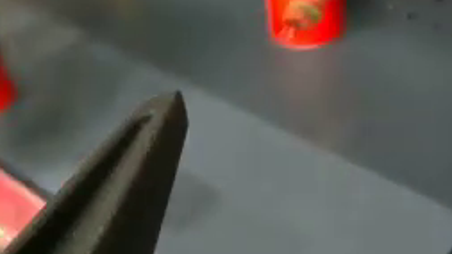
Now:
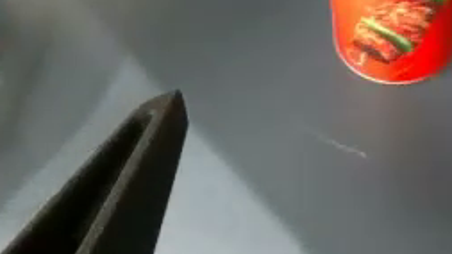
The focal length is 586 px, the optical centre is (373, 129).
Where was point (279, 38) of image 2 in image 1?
[237, 41]
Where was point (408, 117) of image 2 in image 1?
[327, 62]
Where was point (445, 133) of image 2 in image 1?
[351, 65]
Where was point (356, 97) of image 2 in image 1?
[293, 59]
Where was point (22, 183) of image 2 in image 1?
[81, 138]
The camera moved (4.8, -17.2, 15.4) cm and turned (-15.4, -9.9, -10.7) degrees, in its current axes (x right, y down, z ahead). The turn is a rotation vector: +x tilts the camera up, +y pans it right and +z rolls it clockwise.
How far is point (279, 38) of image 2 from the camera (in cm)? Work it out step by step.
Same point in image 1: (237, 41)
Lens distortion: small
With the camera's turn undone = (237, 41) rotated by (15.4, 9.9, 10.7) degrees = (369, -143)
Shift in y = -143 − 38 = -181 px
Pixels from centre = -143 − 129 = -272 px
Depth = (focal length × move down − pixels from centre × move ahead) ÷ shift = (586 × (-17.2) − (-272) × 15.4) ÷ (-181) = (-10079.2 − (-4188.8)) ÷ (-181) = -5890.4 ÷ (-181) = 32.5 cm
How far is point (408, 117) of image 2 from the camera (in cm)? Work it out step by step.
Same point in image 1: (327, 62)
Lens distortion: small
With the camera's turn undone = (327, 62) rotated by (15.4, 9.9, 10.7) degrees = (459, -105)
Shift in y = -105 − 117 = -222 px
Pixels from centre = -105 − 129 = -234 px
Depth = (focal length × move down − pixels from centre × move ahead) ÷ shift = (586 × (-17.2) − (-234) × 15.4) ÷ (-222) = (-10079.2 − (-3603.6)) ÷ (-222) = -6475.6 ÷ (-222) = 29.2 cm
